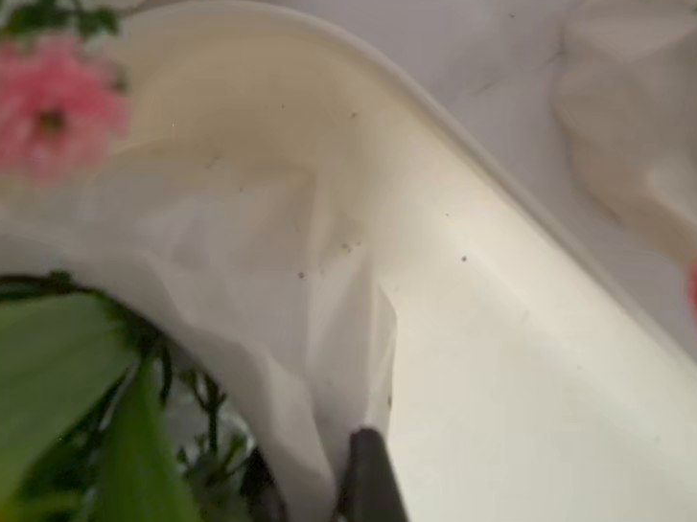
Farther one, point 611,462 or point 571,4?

I'd go with point 611,462.

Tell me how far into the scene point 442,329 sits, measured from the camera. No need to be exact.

It's 19 cm away.

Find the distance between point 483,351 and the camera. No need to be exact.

It's roughly 19 cm from the lens.

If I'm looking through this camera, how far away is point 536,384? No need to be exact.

It's about 20 cm away.

